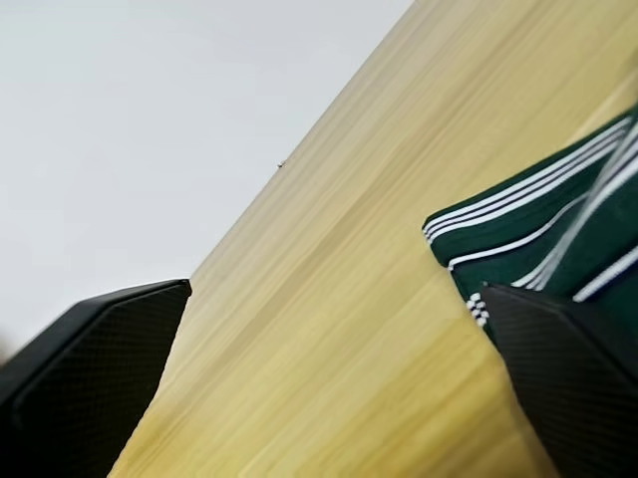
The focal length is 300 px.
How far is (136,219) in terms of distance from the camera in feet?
2.12

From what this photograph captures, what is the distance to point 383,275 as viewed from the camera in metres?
0.17

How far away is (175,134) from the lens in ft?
1.94

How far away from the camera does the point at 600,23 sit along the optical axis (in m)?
0.15

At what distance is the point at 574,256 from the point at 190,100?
0.65 metres

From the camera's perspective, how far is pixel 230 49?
0.55 metres

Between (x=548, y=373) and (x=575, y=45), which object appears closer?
(x=548, y=373)

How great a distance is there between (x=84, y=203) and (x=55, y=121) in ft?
0.51

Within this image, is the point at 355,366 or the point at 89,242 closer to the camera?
the point at 355,366

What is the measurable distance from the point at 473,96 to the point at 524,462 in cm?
22.0

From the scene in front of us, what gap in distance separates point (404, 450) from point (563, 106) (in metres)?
0.17

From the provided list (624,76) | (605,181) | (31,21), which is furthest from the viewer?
(31,21)

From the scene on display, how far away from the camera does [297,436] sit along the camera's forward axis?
0.14 meters

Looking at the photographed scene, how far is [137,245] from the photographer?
670 millimetres

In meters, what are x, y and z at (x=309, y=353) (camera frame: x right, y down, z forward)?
(-0.008, 0.055, 0.174)

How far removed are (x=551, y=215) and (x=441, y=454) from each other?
9.0cm

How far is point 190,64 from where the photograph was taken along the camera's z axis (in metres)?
0.55

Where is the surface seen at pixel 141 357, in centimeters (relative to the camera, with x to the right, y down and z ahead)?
(-4.4, 2.4, 7.2)

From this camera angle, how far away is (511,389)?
88 mm

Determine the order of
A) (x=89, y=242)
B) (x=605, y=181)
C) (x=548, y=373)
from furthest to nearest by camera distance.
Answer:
(x=89, y=242)
(x=605, y=181)
(x=548, y=373)

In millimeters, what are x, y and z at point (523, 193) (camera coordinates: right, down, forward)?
(80, -26, 121)

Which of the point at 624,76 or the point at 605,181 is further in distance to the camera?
the point at 624,76

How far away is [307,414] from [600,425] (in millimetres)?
120
